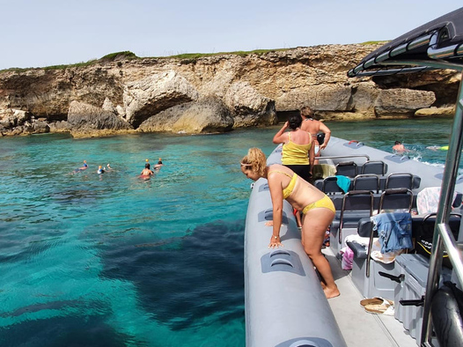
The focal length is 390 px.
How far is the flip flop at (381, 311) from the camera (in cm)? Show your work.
Endpoints: (364, 309), (394, 310)
Actual span ≈ 25.4 cm
Apparent span = √((394 − 364)² + (310 − 309)²) = 30 px
Depth = focal length × actual span / apparent span = 390 × 25.4 / 30 = 330.2 cm
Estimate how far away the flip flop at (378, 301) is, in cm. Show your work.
Endpoints: (360, 303), (392, 301)
Actual span ≈ 28.7 cm
Apparent span = √((392 − 360)² + (303 − 301)²) = 32 px
Depth = focal length × actual span / apparent span = 390 × 28.7 / 32 = 349.8 cm
